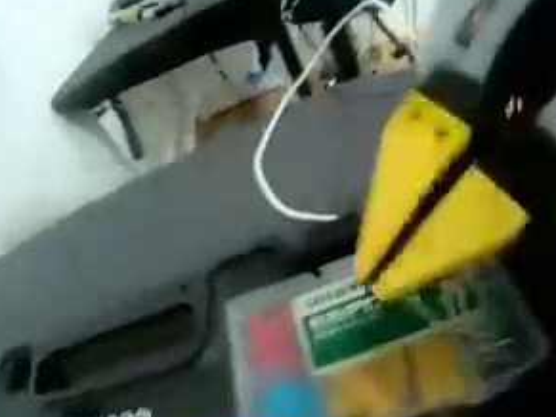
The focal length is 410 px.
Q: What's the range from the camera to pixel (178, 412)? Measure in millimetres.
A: 140
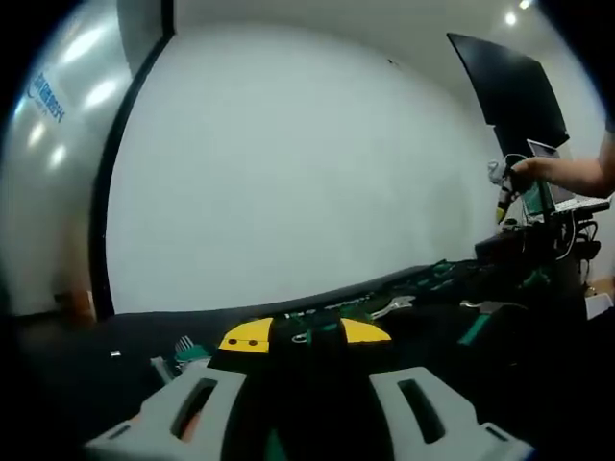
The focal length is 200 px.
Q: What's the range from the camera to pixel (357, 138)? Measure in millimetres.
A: 814
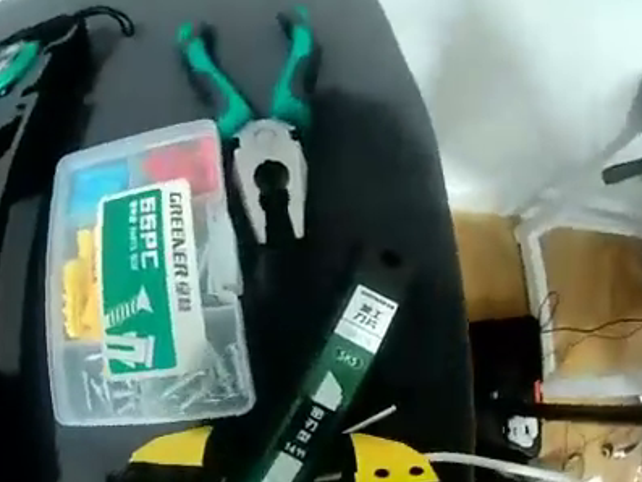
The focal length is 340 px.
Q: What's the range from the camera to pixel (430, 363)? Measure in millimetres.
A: 124
